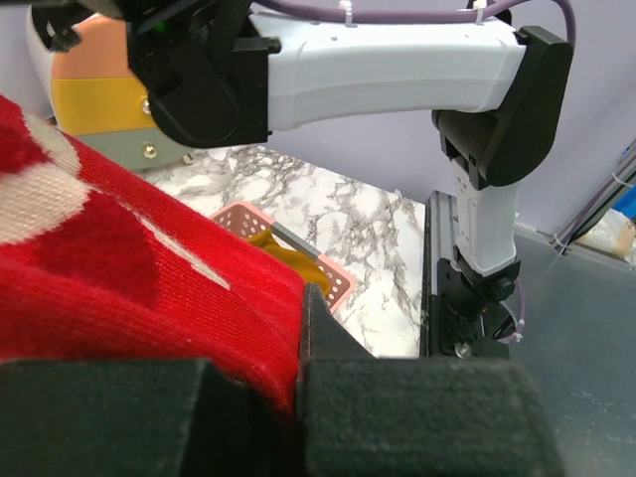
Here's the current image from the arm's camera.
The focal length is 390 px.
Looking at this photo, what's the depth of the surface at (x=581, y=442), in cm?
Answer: about 52.0 cm
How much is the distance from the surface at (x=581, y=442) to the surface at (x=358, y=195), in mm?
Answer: about 531 mm
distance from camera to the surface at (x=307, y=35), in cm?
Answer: about 21.7 cm
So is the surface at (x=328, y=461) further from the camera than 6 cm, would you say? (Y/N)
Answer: N
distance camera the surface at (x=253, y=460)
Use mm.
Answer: about 60 mm
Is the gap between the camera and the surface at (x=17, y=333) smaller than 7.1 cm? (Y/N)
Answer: Y
